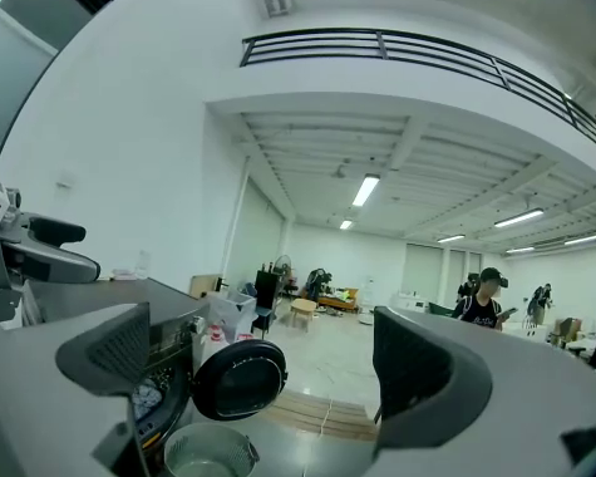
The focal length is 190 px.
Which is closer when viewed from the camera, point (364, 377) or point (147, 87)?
point (147, 87)

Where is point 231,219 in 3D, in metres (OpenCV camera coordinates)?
(-0.876, -0.252, 2.384)

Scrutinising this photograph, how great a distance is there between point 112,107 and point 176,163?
26.27 inches

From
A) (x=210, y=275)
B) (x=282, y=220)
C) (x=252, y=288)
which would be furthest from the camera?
(x=282, y=220)

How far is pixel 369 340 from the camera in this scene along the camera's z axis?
3683 millimetres

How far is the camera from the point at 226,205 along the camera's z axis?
2198 mm

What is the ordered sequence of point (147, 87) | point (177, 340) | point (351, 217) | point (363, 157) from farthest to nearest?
1. point (351, 217)
2. point (363, 157)
3. point (147, 87)
4. point (177, 340)

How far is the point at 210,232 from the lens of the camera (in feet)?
6.392

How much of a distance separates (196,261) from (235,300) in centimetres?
75.9

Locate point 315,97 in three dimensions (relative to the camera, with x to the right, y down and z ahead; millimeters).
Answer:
(181, -1095, 1268)

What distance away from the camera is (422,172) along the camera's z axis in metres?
2.477

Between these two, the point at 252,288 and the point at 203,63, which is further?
the point at 252,288

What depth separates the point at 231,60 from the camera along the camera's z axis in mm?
1547

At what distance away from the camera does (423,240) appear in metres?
5.683

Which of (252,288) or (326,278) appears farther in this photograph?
(326,278)

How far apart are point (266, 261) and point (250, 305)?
269.6cm

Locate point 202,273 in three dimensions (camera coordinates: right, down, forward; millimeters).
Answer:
(-1044, 407, 1924)

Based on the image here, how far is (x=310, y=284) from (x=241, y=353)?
16.582ft

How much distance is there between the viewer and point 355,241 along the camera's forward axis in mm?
6073

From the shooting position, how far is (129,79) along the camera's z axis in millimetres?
618

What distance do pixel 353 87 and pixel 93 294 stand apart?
188.8cm

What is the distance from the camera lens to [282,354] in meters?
0.897

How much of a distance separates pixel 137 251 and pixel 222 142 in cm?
145.2
